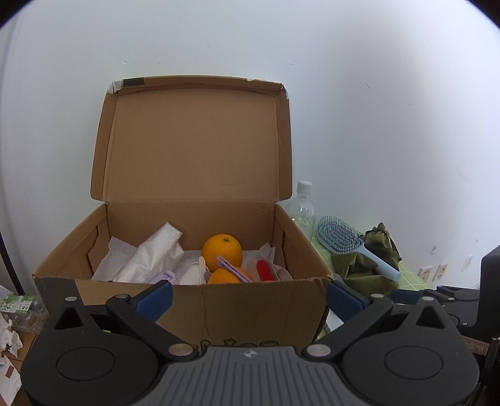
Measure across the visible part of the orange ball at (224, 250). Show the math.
Physical size ≈ 6.1 cm
Endpoints: (201, 255), (241, 248)
Size in the image = √((241 - 201)² + (255 - 248)²) = 41 px
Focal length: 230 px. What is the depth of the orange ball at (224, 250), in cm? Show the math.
Distance = focal length · physical size / size in the image = 230 · 6.1 / 41 = 34.2 cm
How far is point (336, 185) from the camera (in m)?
0.496
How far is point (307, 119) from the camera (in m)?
0.422
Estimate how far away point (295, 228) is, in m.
0.301
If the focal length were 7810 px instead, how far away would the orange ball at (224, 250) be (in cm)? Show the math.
Distance = focal length · physical size / size in the image = 7810 · 6.1 / 41 = 1162.0 cm
